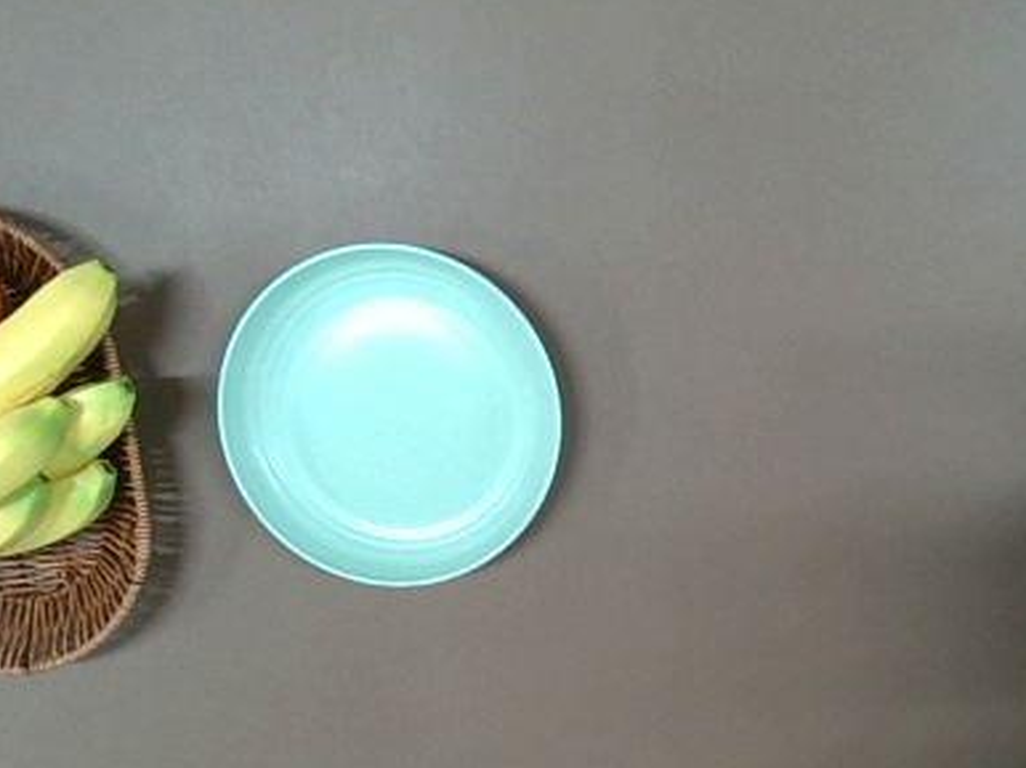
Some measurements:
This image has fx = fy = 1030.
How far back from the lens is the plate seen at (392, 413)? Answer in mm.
610 mm
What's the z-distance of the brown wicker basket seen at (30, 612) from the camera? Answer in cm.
63.8 cm
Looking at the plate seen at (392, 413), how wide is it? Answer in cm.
19.7 cm
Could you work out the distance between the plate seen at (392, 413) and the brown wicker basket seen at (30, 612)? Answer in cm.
26.5 cm
